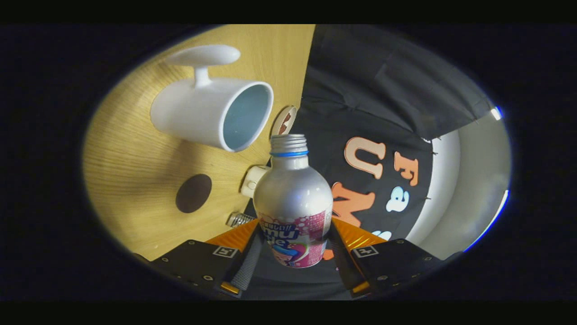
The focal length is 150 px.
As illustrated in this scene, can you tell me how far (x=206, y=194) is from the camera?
255 millimetres

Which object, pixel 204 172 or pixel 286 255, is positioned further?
pixel 204 172

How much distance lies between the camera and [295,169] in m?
0.107

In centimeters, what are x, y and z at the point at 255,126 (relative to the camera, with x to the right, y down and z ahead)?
(-3.8, -4.9, 14.1)

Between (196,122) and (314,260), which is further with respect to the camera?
(314,260)

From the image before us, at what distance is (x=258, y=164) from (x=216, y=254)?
50.6 cm

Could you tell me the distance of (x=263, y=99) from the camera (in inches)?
4.80

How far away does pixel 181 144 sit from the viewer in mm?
141

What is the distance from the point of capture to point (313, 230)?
0.345 ft

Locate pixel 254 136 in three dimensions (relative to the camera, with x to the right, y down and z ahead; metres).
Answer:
(-0.039, -0.036, 0.141)

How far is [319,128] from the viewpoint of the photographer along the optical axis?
0.894m

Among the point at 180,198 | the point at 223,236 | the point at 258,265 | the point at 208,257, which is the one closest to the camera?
the point at 208,257

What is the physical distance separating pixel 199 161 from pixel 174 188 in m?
0.063

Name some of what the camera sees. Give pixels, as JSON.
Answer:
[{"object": "wooden desk", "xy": [130, 154]}, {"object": "black booth wall", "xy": [382, 81]}]

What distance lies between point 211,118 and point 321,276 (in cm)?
111.5

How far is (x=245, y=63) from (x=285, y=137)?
183mm

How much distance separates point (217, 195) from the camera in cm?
30.7

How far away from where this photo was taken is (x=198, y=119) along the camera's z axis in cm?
7.8
